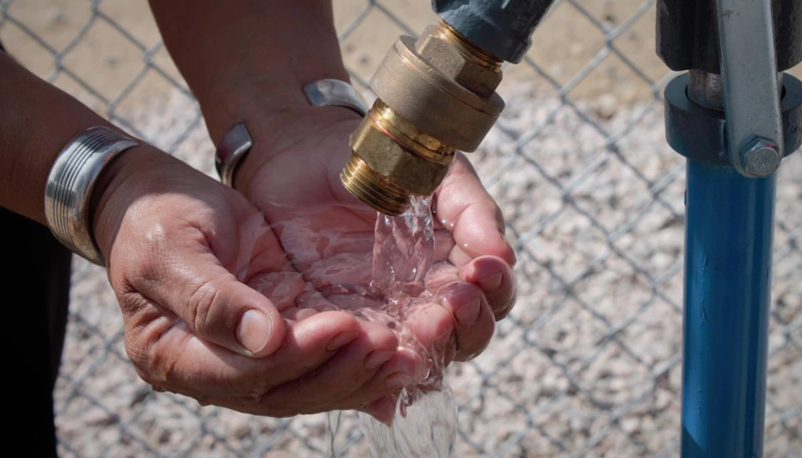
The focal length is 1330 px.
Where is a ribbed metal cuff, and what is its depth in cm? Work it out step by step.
Position in the image: (80, 188)
Opposite edges: (66, 246), (95, 127)
Span in the image = √((95 - 66)² + (246 - 127)²) = 122 px
Physical span ≈ 6.1 cm
Depth = focal length × physical span / span in the image = 1330 × 6.1 / 122 = 66.5 cm
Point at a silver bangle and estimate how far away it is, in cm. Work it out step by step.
Position in the image: (315, 98)
Opposite edges: (214, 161), (352, 86)
Span in the image = √((352 - 214)² + (161 - 86)²) = 157 px
Physical span ≈ 9.3 cm
Depth = focal length × physical span / span in the image = 1330 × 9.3 / 157 = 78.8 cm
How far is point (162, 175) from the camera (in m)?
0.671
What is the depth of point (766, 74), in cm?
50.9
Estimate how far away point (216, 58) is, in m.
0.777
